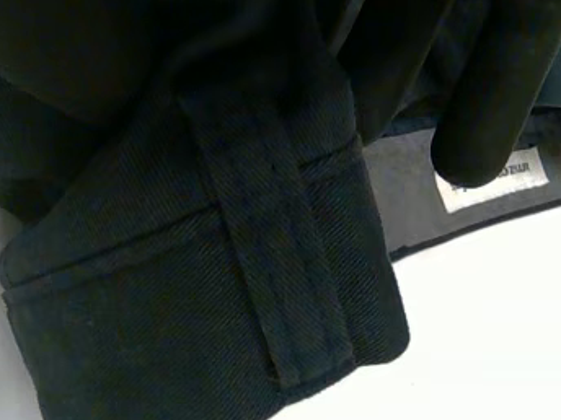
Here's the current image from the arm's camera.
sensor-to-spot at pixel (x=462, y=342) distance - 23.6 centimeters
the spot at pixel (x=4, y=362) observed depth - 15.0 centimeters
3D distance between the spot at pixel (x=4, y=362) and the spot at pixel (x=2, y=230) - 3.1 centimeters
